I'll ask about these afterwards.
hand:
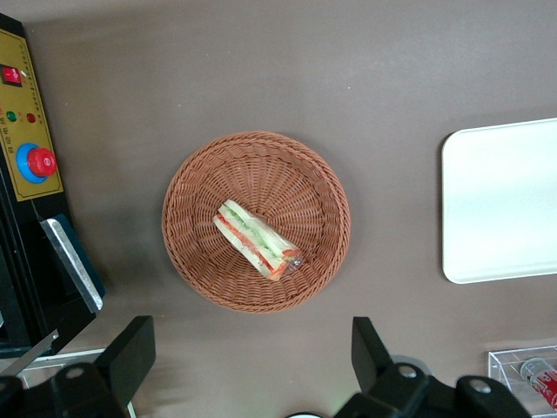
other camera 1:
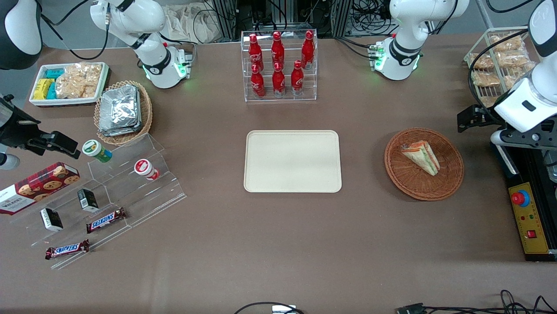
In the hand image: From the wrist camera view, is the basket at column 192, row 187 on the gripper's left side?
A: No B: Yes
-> B
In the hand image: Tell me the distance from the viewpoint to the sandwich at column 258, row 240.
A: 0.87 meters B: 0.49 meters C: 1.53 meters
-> B
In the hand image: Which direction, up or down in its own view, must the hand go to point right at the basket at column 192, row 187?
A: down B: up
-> B
